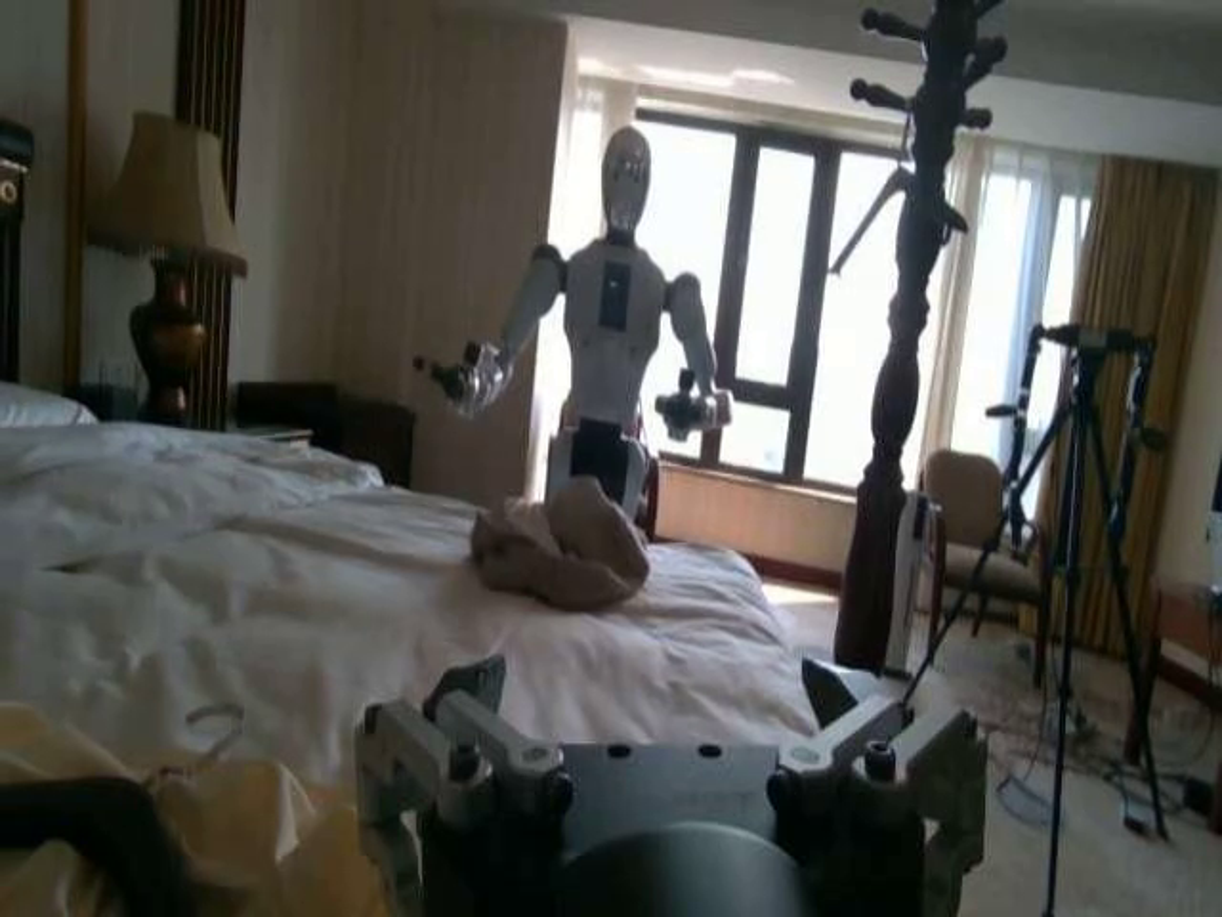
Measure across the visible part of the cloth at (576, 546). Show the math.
True span ≈ 29.9 cm
Opposite edges: (481, 578), (634, 528)
Span in the image = sqrt((634 - 481)^2 + (578 - 528)^2) = 161 px
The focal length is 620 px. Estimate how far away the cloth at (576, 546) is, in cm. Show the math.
Depth = focal length * true span / span in the image = 620 * 29.9 / 161 = 115.1 cm
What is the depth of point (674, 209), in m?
4.45
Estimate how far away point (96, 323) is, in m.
2.00
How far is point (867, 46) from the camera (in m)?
3.09
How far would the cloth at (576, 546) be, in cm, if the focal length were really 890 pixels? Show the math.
Depth = focal length * true span / span in the image = 890 * 29.9 / 161 = 165.3 cm
